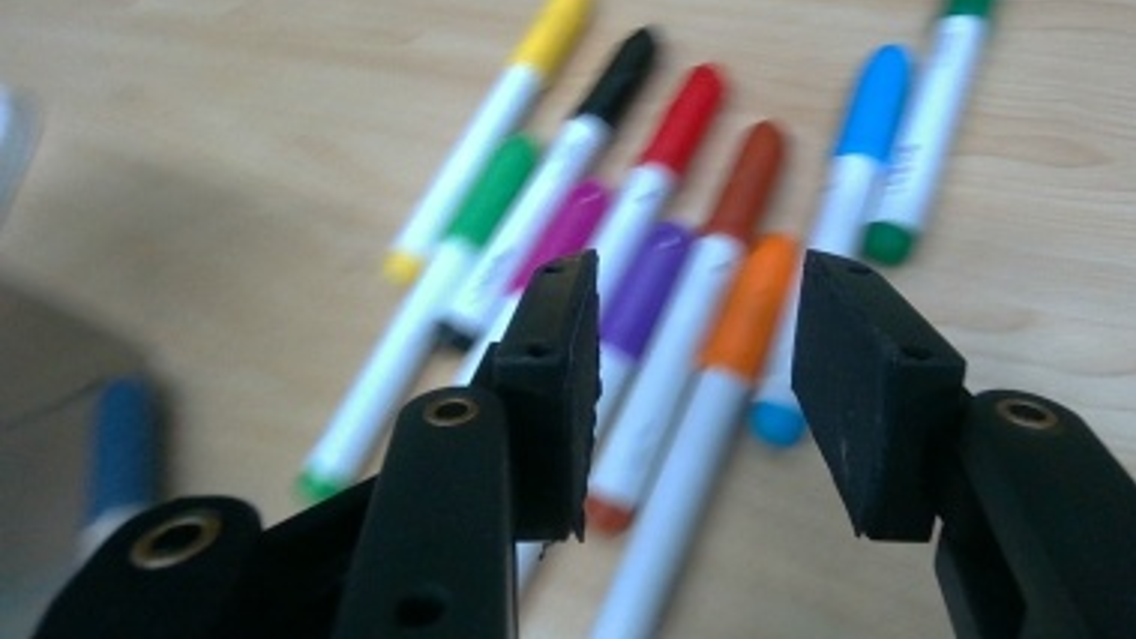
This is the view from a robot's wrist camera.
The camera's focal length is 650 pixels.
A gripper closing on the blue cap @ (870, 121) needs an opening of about 15 millimetres.
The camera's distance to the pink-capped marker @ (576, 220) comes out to 208 millimetres.
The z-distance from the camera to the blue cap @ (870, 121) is 200 millimetres.
